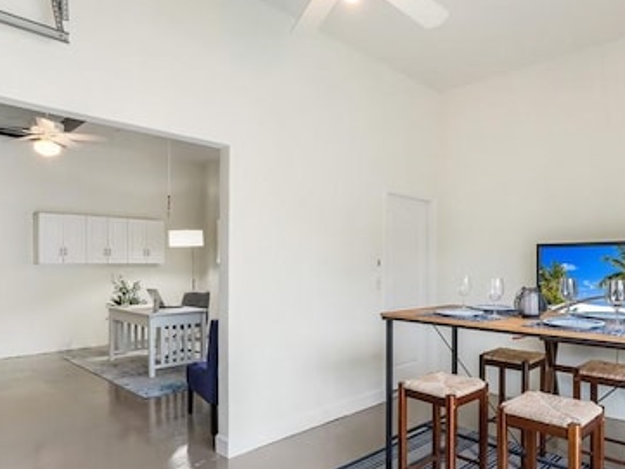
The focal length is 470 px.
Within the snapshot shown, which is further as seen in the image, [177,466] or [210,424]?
[210,424]

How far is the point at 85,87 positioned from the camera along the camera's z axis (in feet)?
9.34

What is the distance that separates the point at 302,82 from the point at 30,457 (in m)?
3.35

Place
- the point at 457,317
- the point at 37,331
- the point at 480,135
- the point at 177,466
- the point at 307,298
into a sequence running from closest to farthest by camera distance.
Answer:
1. the point at 457,317
2. the point at 177,466
3. the point at 307,298
4. the point at 480,135
5. the point at 37,331

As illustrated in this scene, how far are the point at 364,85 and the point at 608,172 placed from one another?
2.29m

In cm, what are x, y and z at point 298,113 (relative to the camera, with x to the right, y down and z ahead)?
(-8, -95, 386)

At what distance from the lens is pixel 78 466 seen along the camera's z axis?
3.17m

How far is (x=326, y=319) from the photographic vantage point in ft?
13.1

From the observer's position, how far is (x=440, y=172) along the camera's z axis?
5143 millimetres

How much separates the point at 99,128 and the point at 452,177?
4.98 metres

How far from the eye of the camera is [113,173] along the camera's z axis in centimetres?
814

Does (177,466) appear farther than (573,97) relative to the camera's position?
No

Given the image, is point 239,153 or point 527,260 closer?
point 239,153

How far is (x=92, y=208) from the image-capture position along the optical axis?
7880mm

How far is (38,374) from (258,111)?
447cm

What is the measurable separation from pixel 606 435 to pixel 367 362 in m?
2.06

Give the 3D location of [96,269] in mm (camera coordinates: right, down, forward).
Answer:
(-3385, 593, 7950)

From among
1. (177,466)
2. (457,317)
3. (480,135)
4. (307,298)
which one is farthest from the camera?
(480,135)

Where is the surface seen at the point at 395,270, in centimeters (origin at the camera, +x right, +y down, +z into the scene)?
(87, 38, 469)

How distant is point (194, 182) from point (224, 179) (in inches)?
228

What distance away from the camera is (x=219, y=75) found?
3.43 metres

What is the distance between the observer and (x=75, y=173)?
7774 mm

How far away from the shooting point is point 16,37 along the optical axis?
264 cm
